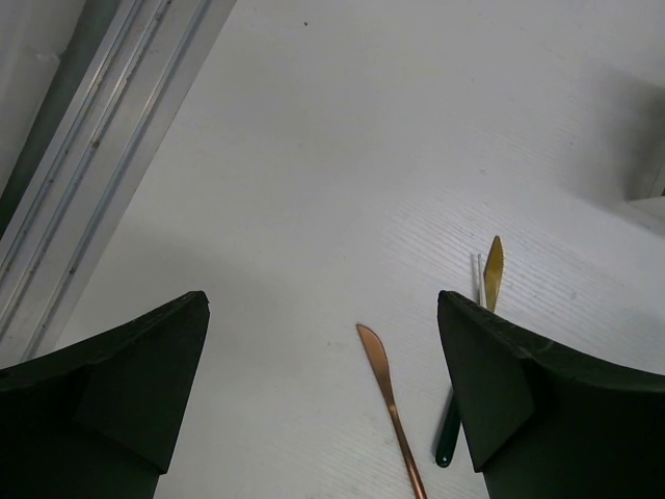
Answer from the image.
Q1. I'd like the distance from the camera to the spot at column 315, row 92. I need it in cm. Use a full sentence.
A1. In this image, the depth of the spot at column 315, row 92 is roughly 33.7 centimeters.

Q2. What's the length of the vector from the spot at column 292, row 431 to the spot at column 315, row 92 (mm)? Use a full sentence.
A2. Between the spot at column 292, row 431 and the spot at column 315, row 92, the distance is 282 millimeters.

